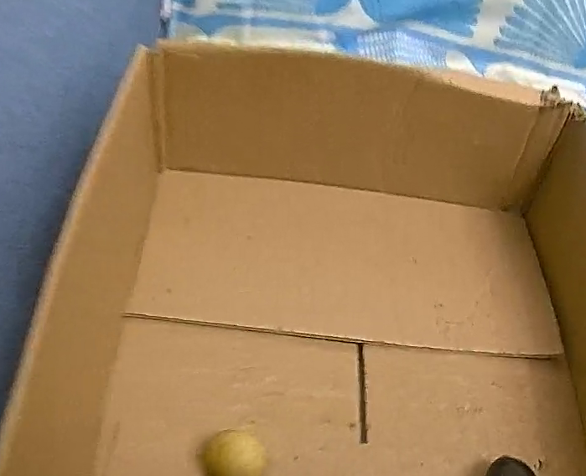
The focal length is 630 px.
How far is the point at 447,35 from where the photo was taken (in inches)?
25.26

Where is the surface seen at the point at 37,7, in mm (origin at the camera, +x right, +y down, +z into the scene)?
(-161, -161, 372)

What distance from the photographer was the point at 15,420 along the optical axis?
0.597 ft

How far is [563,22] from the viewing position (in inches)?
24.30

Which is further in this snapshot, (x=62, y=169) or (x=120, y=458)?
(x=62, y=169)

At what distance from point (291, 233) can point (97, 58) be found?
17.2cm

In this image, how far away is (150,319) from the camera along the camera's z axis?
1.114 feet

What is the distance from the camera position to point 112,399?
0.986 feet

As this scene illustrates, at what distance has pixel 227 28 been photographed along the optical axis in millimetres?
637

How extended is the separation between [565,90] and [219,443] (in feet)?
1.84

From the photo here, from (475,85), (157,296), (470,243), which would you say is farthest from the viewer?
(470,243)

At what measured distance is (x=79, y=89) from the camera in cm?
35.5

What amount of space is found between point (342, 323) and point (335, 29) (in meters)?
0.40

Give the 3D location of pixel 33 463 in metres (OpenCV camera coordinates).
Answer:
(-0.091, 0.077, 0.195)

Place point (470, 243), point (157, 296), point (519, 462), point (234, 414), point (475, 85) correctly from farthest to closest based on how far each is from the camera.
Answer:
1. point (470, 243)
2. point (475, 85)
3. point (157, 296)
4. point (234, 414)
5. point (519, 462)

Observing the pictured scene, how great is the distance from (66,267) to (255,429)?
128 mm

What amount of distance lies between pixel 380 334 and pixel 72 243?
184mm

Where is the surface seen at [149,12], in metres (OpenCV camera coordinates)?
(-0.119, -0.204, 0.519)

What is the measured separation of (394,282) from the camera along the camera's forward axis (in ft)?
1.25

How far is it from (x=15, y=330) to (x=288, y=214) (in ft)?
0.67

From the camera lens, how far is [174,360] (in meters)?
0.32

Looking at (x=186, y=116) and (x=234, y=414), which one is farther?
(x=186, y=116)
